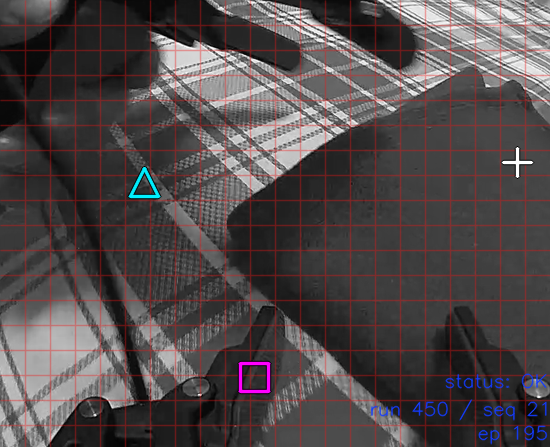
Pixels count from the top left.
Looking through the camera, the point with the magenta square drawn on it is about 0.087 m away.
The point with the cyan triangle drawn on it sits 0.165 m from the camera.
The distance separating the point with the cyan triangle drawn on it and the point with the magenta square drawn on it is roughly 0.111 m.
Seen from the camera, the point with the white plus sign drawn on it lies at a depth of 0.178 m.
